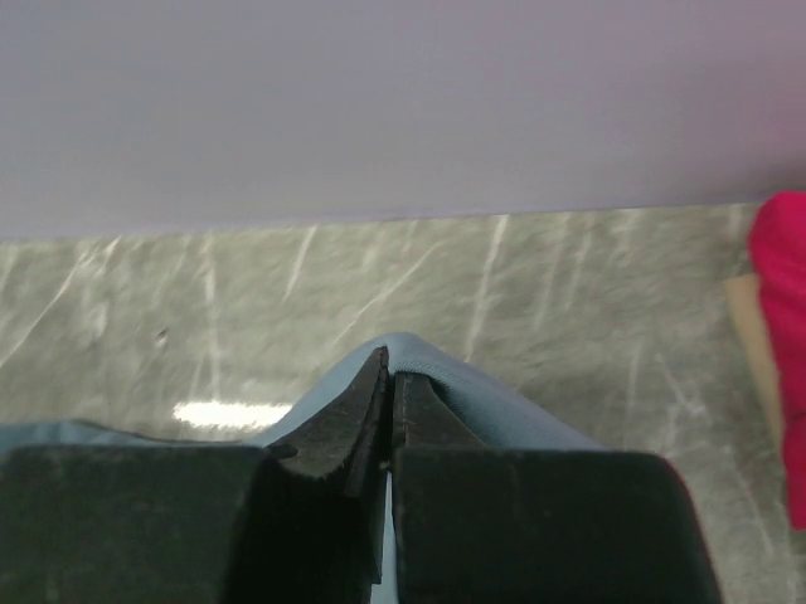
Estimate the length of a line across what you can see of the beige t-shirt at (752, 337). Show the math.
Physical size: about 11.0 cm
Endpoints: (740, 275), (774, 447)
Size in pixels = sqrt((774 - 740)^2 + (447 - 275)^2) = 175 px
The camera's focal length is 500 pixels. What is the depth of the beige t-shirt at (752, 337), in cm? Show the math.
Distance from the camera = focal length * physical size / size in pixels = 500 * 11.0 / 175 = 31.4 cm
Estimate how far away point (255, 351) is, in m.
0.38
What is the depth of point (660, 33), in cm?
20.0
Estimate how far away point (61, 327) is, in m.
0.41
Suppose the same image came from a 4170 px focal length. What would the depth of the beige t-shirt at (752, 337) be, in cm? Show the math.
Distance from the camera = focal length * physical size / size in pixels = 4170 * 11.0 / 175 = 262.1 cm
